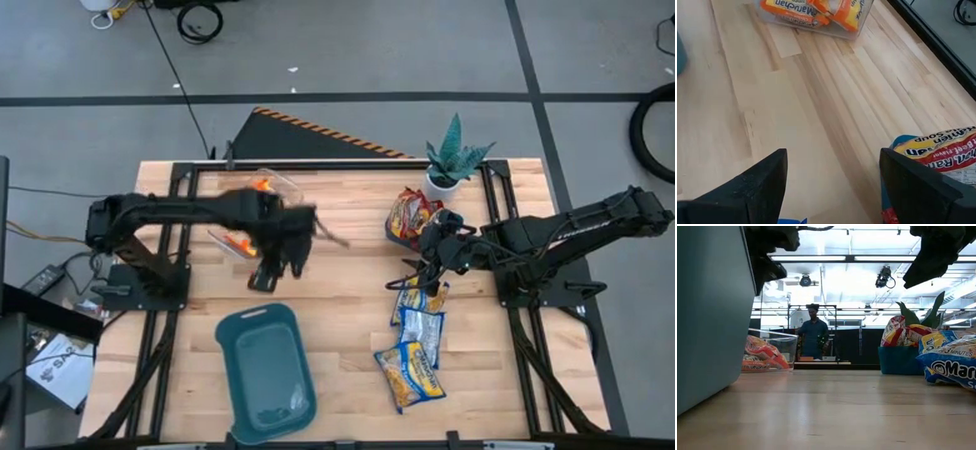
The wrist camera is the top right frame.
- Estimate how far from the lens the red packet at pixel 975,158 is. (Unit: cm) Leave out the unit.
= 18.2
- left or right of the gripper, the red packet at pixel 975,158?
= right
